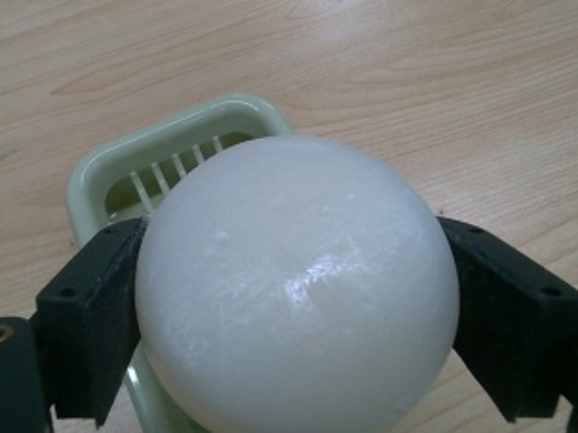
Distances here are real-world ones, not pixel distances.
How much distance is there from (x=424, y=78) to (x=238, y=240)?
0.170 meters

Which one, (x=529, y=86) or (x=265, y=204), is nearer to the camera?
(x=265, y=204)

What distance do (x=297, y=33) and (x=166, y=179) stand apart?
0.361ft

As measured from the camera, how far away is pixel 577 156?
196 mm

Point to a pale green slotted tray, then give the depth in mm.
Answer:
(170, 154), 157 mm

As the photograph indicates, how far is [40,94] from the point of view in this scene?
191 mm

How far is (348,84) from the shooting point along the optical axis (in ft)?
0.670

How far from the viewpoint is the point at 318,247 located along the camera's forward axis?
72 millimetres

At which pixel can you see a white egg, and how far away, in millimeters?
[295,285], 69 millimeters

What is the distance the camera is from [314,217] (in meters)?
0.074

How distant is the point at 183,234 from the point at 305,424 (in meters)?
0.038

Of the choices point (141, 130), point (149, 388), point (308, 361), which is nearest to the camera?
point (308, 361)

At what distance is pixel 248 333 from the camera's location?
0.067m

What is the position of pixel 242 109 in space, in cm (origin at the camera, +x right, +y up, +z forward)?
(-1.8, 4.1, 15.8)

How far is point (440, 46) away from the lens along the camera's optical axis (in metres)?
0.217

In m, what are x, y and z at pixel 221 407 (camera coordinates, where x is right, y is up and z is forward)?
(-0.011, -0.031, 0.067)

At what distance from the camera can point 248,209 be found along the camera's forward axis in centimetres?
7.5

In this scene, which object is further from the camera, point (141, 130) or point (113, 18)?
point (113, 18)

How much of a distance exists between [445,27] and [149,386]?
8.57 inches
